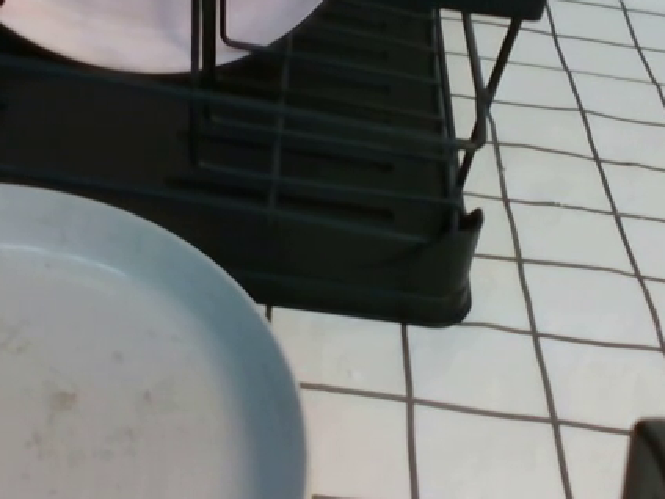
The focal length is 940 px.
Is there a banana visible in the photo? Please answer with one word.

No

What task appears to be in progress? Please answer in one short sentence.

The task appears to involve handling dishes at a drying rack.

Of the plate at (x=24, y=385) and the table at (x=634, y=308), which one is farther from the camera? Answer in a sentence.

Of the table at (x=634, y=308) and the plate at (x=24, y=385), the one with the larger depth is the table.

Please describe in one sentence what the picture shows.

The picture shows a black dish rack holding a pale round dish, with another pale round dish in the foreground, on a white surface with a dark grid pattern.

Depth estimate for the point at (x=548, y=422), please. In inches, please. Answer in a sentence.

The point at (x=548, y=422) has a depth from the camera of 11.6 inches.

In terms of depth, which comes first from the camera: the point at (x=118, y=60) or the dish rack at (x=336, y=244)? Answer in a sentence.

Out of the point at (x=118, y=60) and the dish rack at (x=336, y=244), closest to the camera is the dish rack at (x=336, y=244).

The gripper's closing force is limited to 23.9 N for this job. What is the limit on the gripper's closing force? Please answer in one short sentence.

The closing force is limited to 23.9 N.

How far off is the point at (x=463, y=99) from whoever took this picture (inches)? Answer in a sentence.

The distance from the camera to the point at (x=463, y=99) is 16.3 inches.

